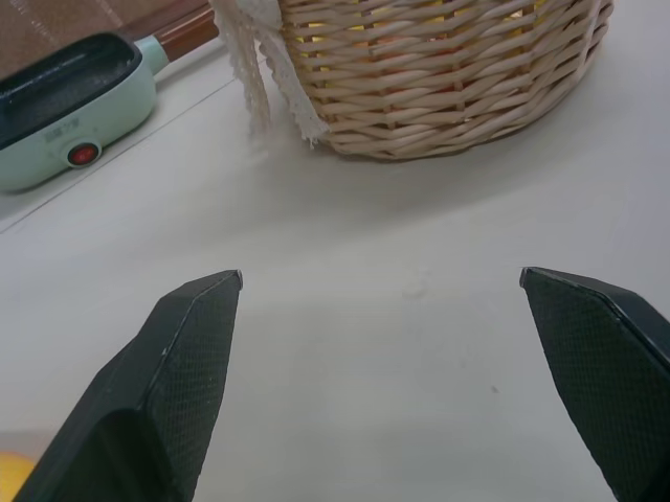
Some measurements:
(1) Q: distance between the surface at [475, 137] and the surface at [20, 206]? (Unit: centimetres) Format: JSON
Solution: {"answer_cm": 37.5}
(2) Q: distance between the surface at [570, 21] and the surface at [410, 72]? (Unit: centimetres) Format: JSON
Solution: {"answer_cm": 6.9}
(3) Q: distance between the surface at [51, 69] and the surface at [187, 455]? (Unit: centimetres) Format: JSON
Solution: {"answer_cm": 47.7}
